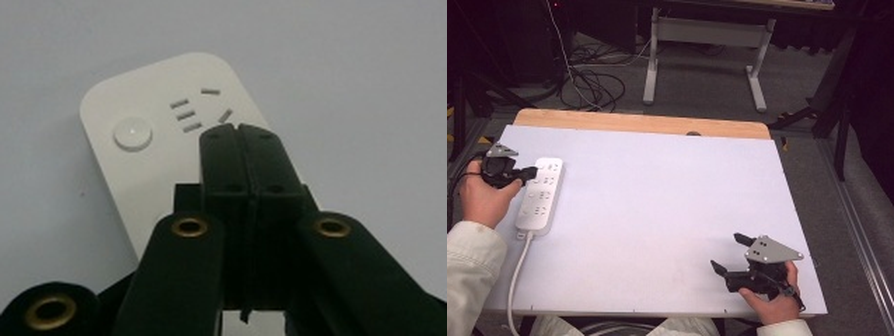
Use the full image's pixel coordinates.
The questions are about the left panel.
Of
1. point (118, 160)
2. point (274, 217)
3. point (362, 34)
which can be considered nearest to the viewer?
point (274, 217)

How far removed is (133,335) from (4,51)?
0.733 ft

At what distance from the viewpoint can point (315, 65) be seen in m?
0.235

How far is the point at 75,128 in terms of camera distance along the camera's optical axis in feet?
0.674

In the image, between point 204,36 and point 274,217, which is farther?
point 204,36

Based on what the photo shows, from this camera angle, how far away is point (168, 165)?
0.161m

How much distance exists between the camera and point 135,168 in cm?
16.0

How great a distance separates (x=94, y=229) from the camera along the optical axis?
7.05 inches

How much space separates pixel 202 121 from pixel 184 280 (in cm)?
11.5

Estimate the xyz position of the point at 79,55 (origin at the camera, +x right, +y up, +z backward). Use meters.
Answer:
(-0.079, 0.061, -0.229)

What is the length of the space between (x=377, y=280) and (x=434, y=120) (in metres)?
0.181

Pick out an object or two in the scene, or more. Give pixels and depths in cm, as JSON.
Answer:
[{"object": "strip", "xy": [149, 108], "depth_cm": 17.4}, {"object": "round button", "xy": [131, 131], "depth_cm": 16.5}]

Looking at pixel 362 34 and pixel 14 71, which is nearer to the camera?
pixel 14 71

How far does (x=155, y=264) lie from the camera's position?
6.6 cm

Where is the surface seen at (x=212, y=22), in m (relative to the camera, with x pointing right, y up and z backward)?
(-0.007, 0.085, -0.248)

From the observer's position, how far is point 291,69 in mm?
232

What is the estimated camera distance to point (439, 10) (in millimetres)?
264

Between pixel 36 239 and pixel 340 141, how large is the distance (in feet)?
0.484
